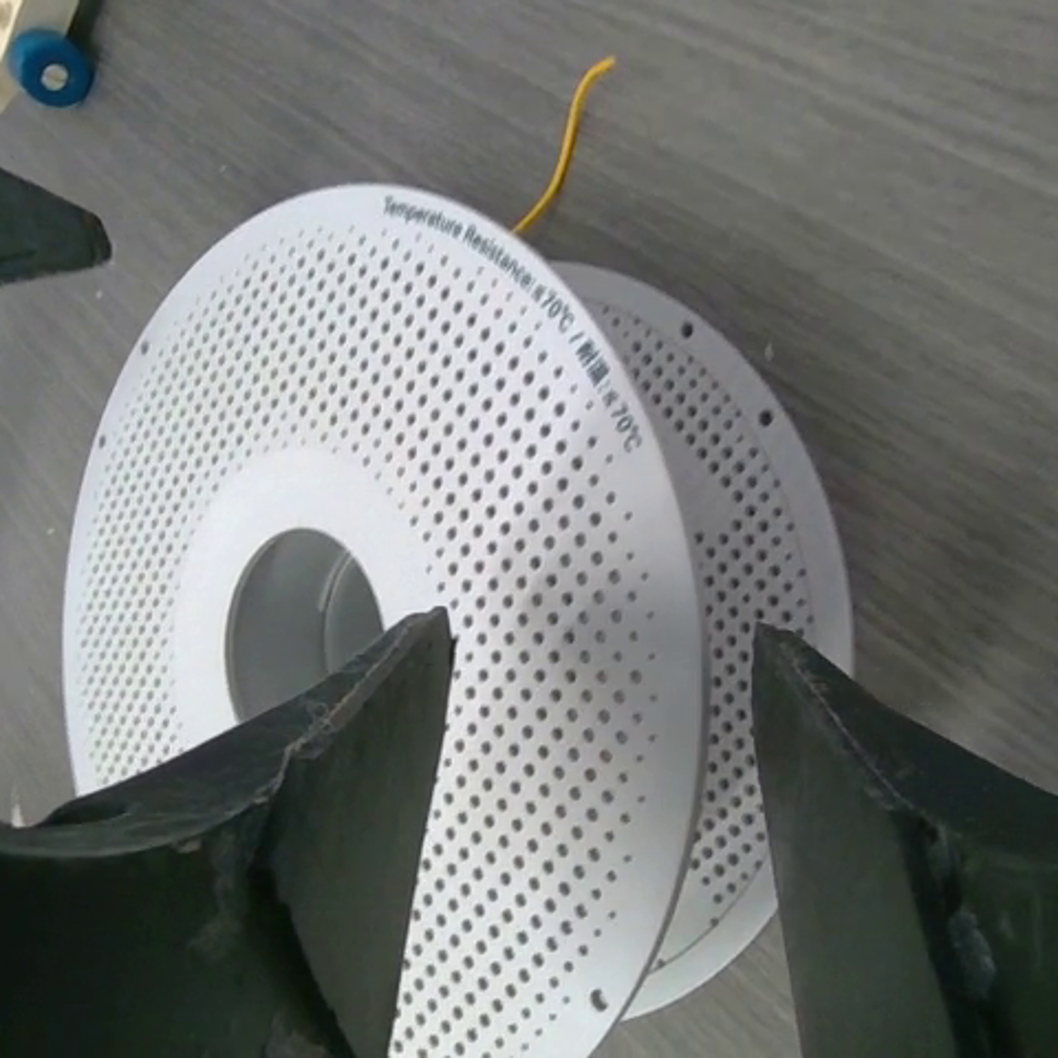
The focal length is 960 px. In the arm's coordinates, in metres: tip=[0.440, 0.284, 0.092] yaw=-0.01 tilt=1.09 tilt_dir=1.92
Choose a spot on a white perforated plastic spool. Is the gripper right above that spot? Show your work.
White perforated plastic spool: pixel (770, 556)
Spot straight below the gripper: (619, 639)
Offset right in the image ≈ -0.003 m
Offset up in the image ≈ 0.017 m
Image right, in the arm's axes = (cos(yaw), sin(yaw)) = (cos(-0.01), sin(-0.01)) = (1.000, -0.010)
Image up, in the arm's axes = (-sin(yaw), cos(yaw)) = (0.010, 1.000)
Move = offset right · image right + offset up · image up = -0.003 · (1.000, -0.010) + 0.017 · (0.010, 1.000) = (-0.003, 0.017) m
Target = tip + move = (0.440, 0.284) + (-0.003, 0.017) = (0.437, 0.301) m
Distance to move = √((-0.003)² + 0.017²) = 0.017 m
Lined up (within 0.02 m)? 0.017 < 0.02, so yes
